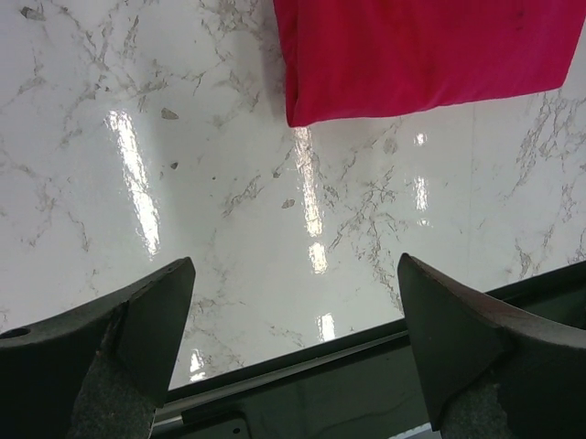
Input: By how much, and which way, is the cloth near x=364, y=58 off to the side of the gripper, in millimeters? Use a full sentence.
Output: To line the gripper up with the cloth near x=364, y=58, it needs to move 41 millimeters right.
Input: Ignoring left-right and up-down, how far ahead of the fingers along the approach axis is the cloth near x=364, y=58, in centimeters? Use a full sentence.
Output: The approach depth from the fingertips to the cloth near x=364, y=58 is about 12.5 centimeters.
